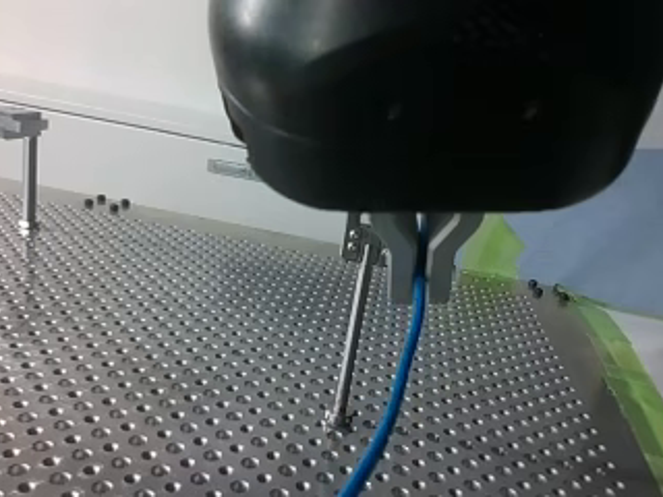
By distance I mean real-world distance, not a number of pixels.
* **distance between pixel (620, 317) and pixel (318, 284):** 34.7 cm.
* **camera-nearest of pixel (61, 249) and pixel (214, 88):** Pixel (61, 249).
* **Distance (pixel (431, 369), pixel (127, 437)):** 23.1 cm.
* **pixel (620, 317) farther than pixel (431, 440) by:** 30.3 cm.
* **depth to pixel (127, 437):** 34.0 cm.
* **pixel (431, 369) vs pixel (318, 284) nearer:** Pixel (431, 369).
